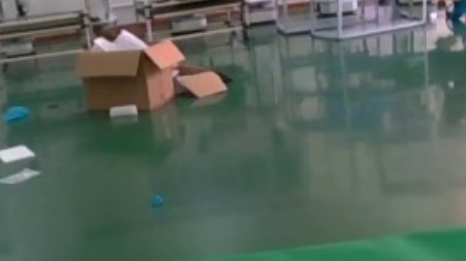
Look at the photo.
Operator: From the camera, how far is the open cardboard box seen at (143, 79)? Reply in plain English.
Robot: It's about 4159mm away.
